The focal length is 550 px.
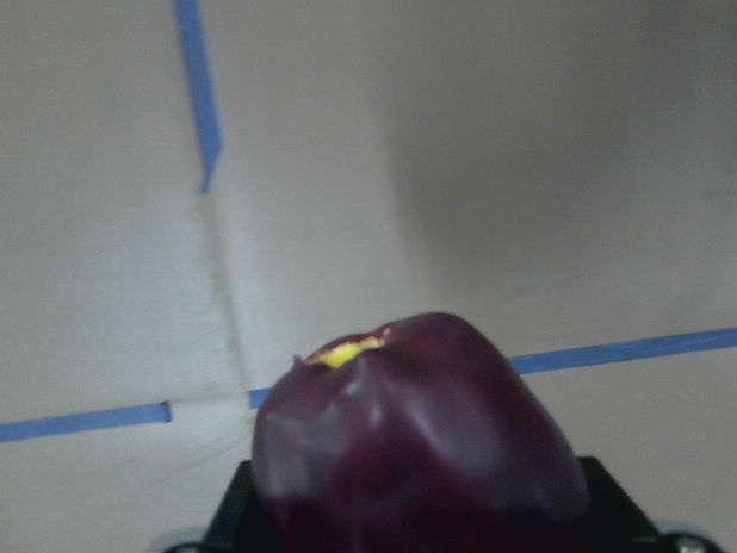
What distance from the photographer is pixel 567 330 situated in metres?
0.280

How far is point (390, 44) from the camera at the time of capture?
0.239 metres

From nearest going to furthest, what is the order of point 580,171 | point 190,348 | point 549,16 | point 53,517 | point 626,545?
1. point 626,545
2. point 549,16
3. point 580,171
4. point 190,348
5. point 53,517

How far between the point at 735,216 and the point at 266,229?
0.224m

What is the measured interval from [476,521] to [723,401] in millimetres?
230

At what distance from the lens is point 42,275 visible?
10.63 inches

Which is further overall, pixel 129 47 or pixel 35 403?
pixel 35 403

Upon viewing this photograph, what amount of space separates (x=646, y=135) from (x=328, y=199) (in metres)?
0.149

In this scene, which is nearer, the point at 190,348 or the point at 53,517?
the point at 190,348

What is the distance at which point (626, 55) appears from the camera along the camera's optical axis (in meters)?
0.241

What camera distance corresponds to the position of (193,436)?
0.298m

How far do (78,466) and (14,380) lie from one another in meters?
0.058

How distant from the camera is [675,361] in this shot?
0.286 m

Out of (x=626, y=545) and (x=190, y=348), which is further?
(x=190, y=348)

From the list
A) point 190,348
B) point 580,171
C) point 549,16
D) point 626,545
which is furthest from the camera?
point 190,348

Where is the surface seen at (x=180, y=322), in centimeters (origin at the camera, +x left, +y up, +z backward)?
(9.4, -2.3, -27.8)

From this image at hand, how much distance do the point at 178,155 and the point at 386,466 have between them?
17.8cm

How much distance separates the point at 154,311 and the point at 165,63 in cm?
11.6

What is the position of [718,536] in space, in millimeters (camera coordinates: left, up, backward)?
(-206, -154, -322)

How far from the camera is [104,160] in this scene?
0.254 metres

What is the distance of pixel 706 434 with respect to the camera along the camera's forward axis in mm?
300

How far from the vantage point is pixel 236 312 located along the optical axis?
27.6cm

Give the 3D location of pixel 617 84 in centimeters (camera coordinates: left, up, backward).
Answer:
(-11.0, 8.5, -24.4)
